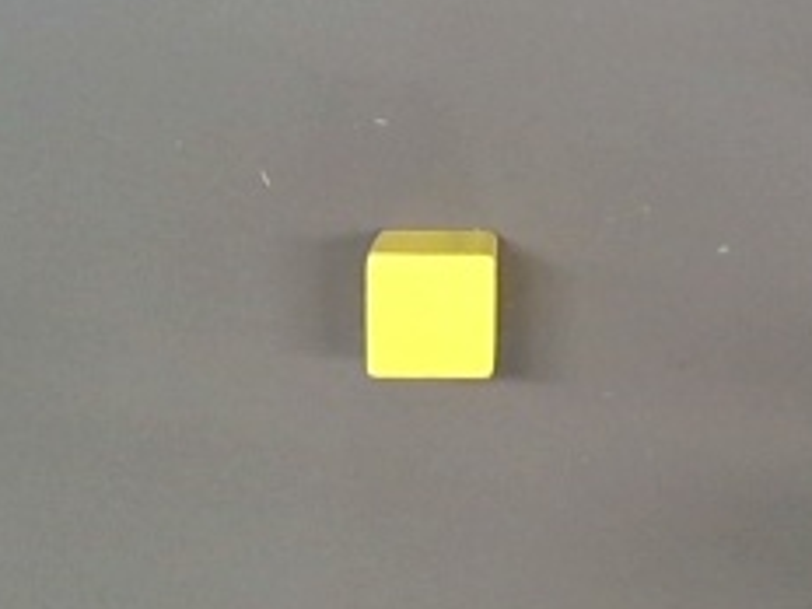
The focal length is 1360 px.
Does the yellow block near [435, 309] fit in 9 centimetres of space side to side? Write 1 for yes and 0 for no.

1

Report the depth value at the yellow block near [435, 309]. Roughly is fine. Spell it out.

Fifty-two centimetres

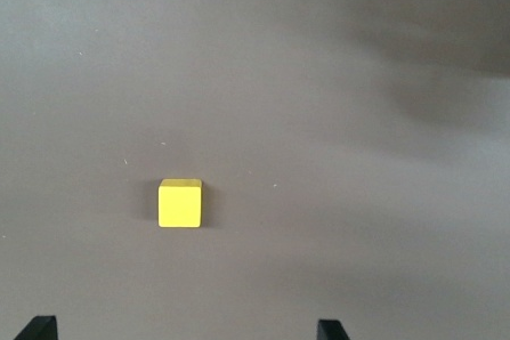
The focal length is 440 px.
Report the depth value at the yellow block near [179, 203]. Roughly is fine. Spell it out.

Fifty-two centimetres

